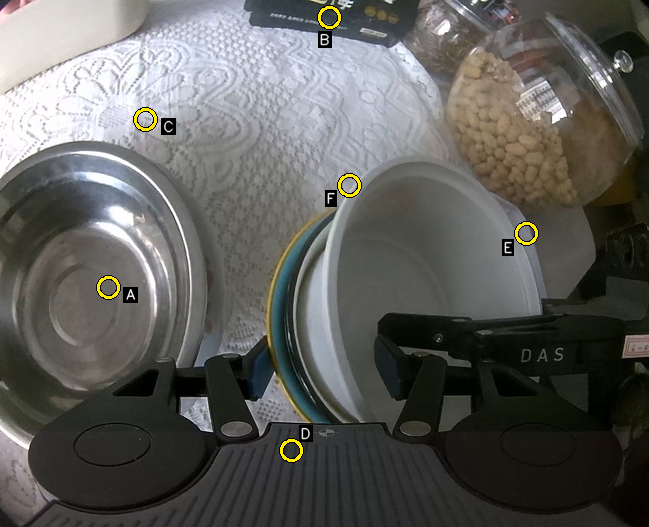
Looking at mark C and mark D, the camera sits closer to mark D.
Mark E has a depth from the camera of 34 cm.
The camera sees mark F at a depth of 27 cm.
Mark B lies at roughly 31 cm from the camera.
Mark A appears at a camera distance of 16 cm.
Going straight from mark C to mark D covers 27 cm.
